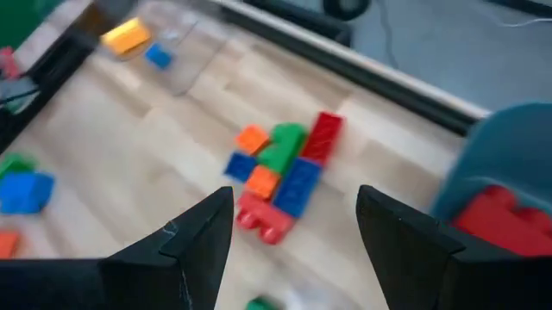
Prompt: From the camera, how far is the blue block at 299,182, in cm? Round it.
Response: 32cm.

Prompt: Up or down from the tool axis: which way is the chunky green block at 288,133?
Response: Down.

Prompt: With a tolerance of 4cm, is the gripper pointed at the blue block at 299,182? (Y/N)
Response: N.

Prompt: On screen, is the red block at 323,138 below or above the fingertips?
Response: Above.

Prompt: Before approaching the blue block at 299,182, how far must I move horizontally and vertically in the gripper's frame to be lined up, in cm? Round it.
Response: Right: 2cm / down: 9cm.

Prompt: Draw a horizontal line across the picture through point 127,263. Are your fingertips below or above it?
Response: Above.

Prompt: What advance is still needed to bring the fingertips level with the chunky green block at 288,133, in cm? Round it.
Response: 22cm.

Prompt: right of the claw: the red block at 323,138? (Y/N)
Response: Y.

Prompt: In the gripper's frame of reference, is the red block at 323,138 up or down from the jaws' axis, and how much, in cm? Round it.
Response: Down: 4cm.

